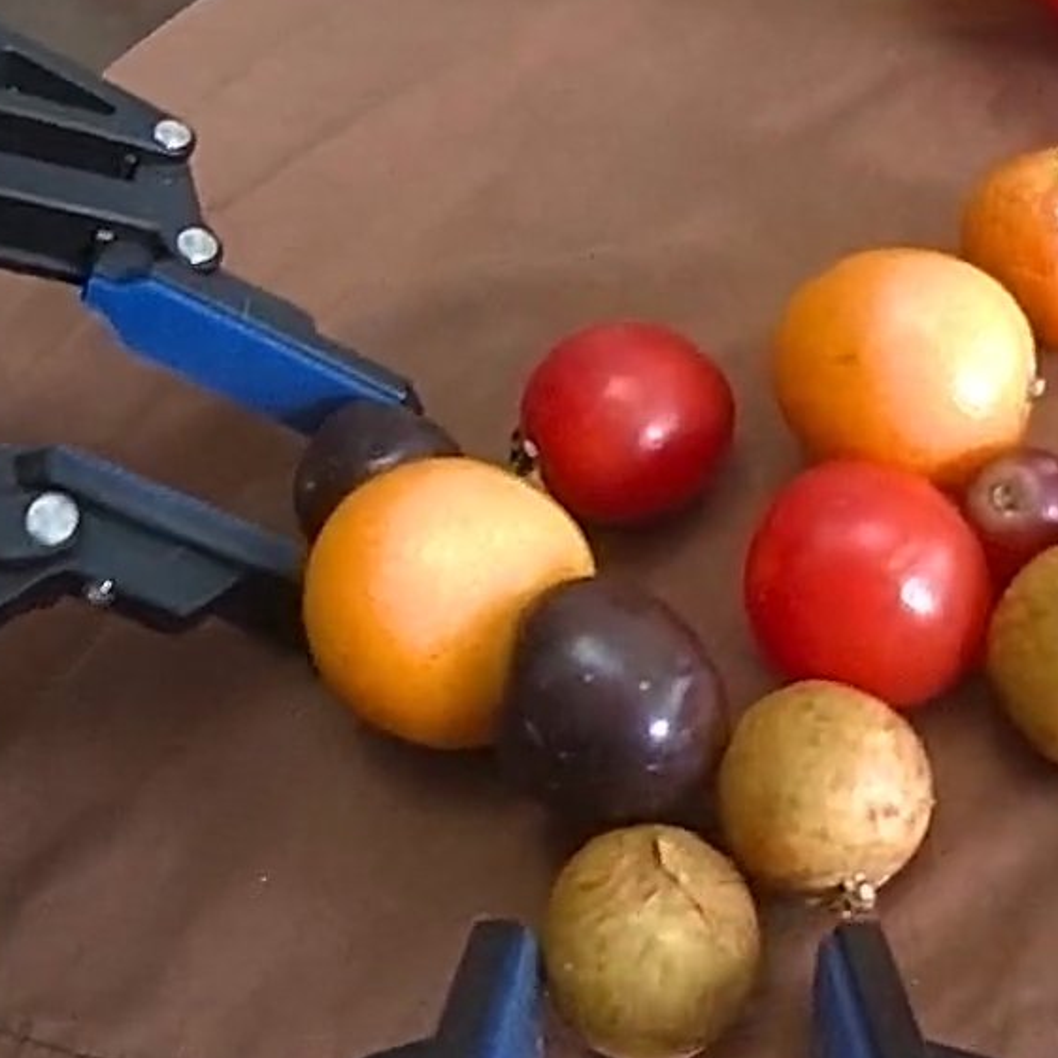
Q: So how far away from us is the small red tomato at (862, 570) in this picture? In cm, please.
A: Approx. 13.6 cm.
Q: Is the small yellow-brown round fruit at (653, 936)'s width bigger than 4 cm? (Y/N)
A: N.
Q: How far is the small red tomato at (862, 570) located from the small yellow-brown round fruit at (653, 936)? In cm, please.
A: Approx. 5.0 cm.
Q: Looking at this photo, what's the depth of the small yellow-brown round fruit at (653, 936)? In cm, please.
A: Approx. 11.8 cm.
